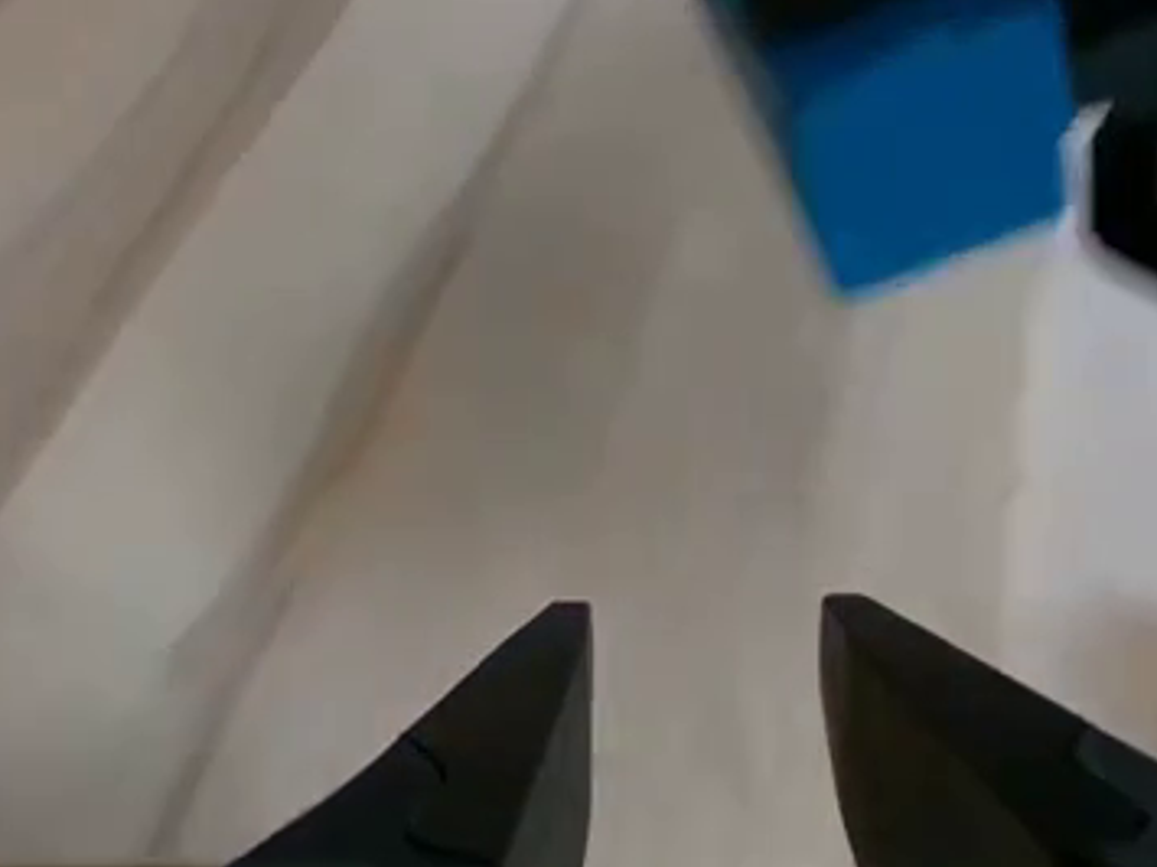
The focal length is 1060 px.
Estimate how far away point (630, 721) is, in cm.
22.3
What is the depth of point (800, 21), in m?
0.13
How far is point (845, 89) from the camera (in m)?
0.12
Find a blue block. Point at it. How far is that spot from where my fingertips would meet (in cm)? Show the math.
Where the fingertips would meet: pixel (694, 639), depth ≈ 10.9 cm
Blue block: pixel (914, 99), depth ≈ 11.9 cm
Ahead = object depth − fingertip depth = 11.9 − 10.9 = 1.0 cm
Right of the fingertips ≈ 2.6 cm
Down from the fingertips ≈ -5.9 cm
Distance = √(ahead² + right² + down²) = √(1.0² + 2.6² + (-5.9)²) = 6.5 cm
